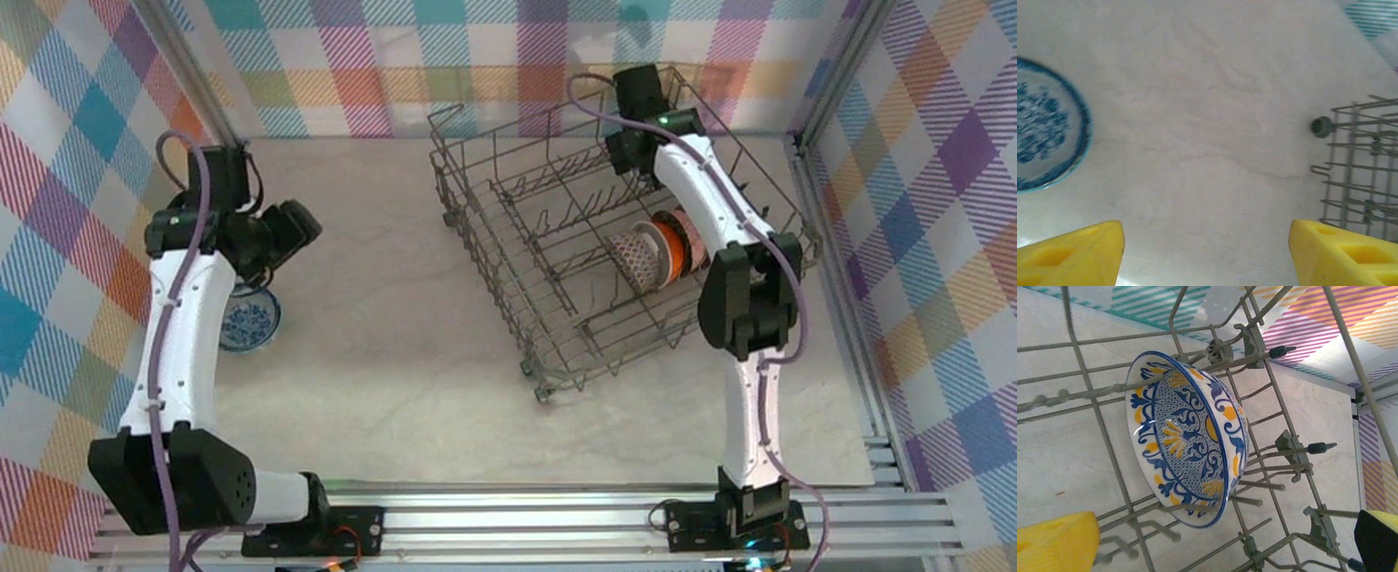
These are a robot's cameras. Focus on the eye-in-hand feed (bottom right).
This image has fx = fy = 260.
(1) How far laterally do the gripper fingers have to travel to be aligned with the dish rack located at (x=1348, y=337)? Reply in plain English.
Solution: Close to 8.2 cm to the right.
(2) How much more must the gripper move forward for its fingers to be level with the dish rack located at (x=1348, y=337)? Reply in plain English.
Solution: I'd say 11.3 cm.
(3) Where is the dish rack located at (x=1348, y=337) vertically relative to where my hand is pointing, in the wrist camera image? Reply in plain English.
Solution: It's 5.1 cm up.
